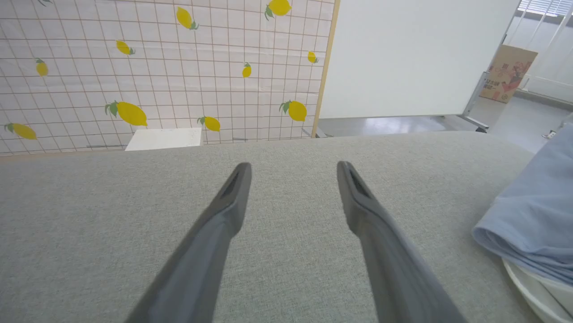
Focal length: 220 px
Between the lemon-patterned screen near (156, 67) and point (475, 159), the one closer to the camera is point (475, 159).
Between the white board near (416, 53) and point (223, 28), the more distant from the lens is the white board near (416, 53).
Looking at point (405, 72) and point (344, 33), the one further back is point (405, 72).
The depth of point (171, 230) is 20.1 centimeters.
